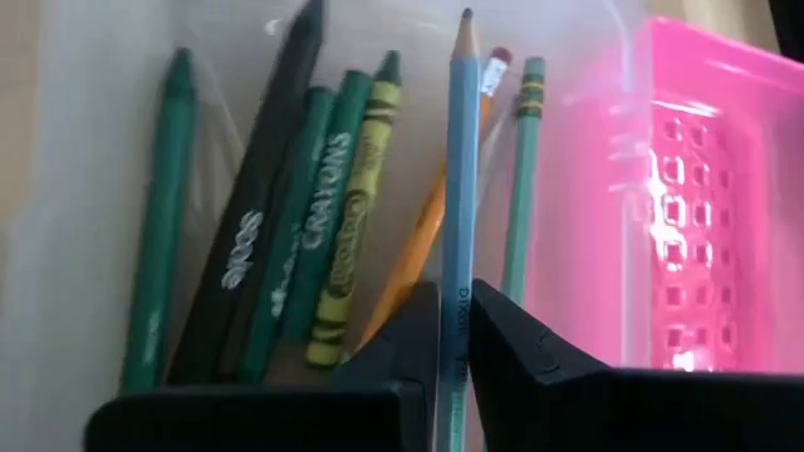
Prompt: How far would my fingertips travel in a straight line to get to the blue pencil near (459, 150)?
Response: Around 4.2 centimeters, I'd say.

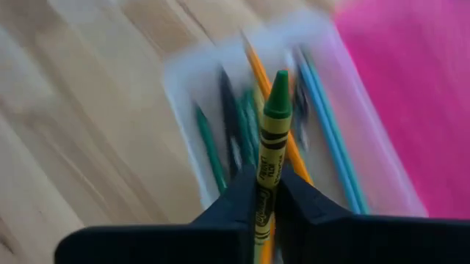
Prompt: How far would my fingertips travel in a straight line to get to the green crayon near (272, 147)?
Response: Around 3.9 centimeters, I'd say.

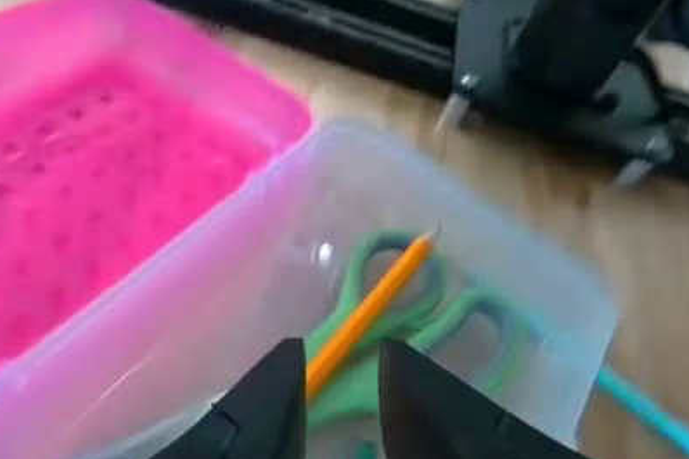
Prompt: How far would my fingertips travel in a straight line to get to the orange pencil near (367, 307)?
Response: Around 8.8 centimeters, I'd say.

